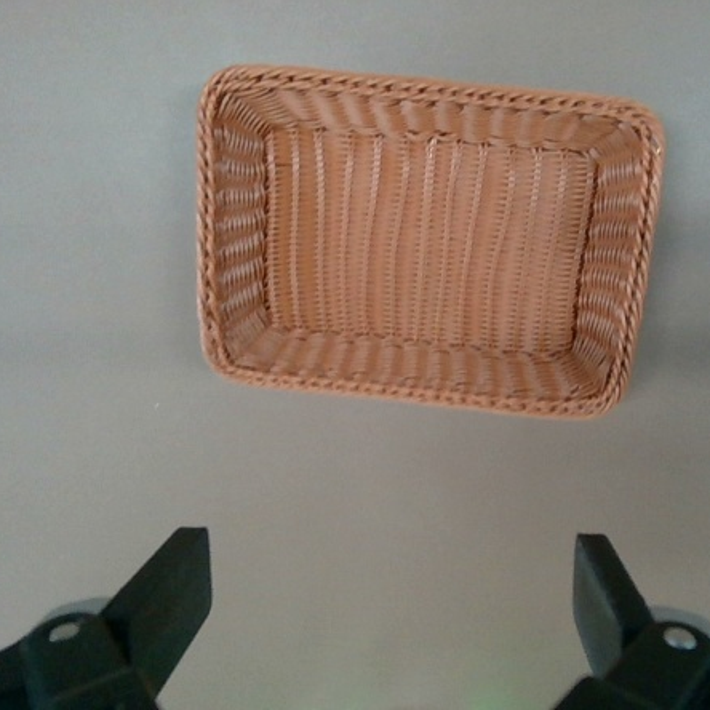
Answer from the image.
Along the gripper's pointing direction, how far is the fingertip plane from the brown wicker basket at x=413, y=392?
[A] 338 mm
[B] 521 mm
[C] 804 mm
[A]
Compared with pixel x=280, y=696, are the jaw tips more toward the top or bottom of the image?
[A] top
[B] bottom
[A]
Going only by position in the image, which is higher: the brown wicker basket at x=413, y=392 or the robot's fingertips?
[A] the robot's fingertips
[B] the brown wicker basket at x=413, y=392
[B]
